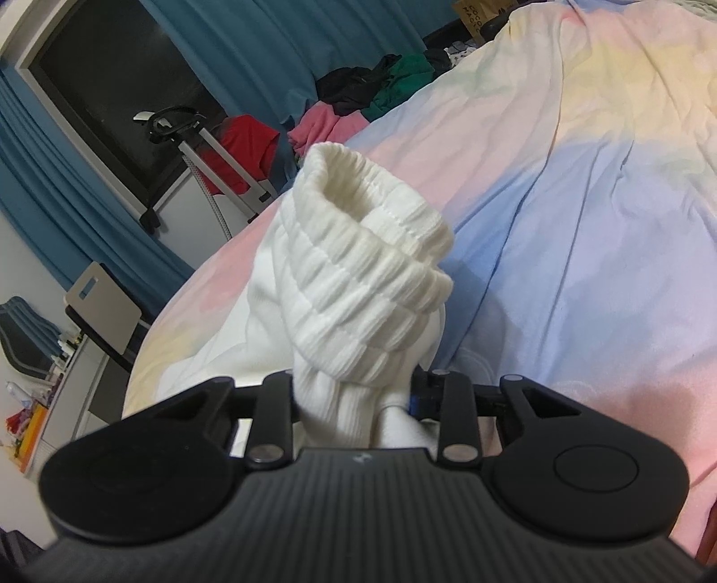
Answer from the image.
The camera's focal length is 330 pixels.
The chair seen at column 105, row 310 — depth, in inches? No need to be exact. 44 inches
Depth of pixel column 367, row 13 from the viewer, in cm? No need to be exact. 129 centimetres
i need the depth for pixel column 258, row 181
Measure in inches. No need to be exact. 53 inches
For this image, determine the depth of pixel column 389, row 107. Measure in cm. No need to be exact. 113 centimetres
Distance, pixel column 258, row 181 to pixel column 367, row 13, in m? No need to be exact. 1.04 metres
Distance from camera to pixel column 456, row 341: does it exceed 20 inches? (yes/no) No
